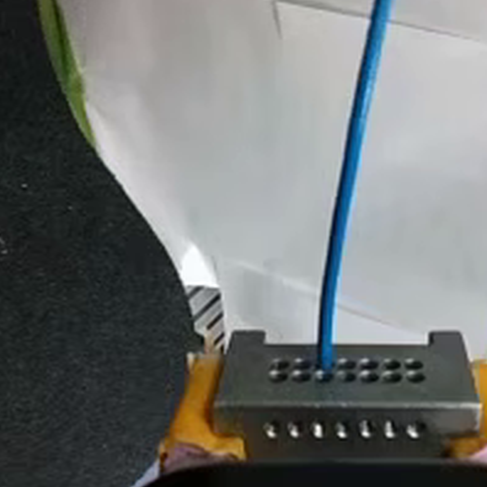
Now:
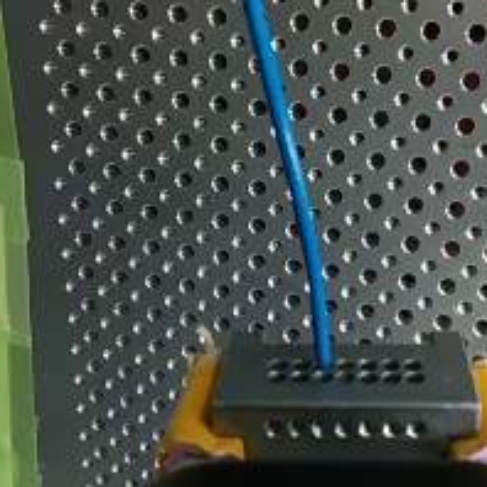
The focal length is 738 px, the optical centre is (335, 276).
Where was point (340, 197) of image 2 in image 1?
out of view
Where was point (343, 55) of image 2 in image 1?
out of view
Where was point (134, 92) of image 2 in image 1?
out of view
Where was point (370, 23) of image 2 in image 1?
out of view
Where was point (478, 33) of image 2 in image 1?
out of view
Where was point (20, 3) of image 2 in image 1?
out of view
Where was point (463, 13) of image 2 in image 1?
out of view
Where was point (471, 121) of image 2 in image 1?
out of view
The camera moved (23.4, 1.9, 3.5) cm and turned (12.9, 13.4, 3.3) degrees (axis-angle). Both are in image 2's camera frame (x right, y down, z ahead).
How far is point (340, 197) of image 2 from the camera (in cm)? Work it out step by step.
Match in image 1: out of view, so can't triangulate
Estimated depth ≈ 37.2 cm
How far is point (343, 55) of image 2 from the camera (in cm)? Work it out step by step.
Match in image 1: out of view, so can't triangulate
Estimated depth ≈ 34.2 cm
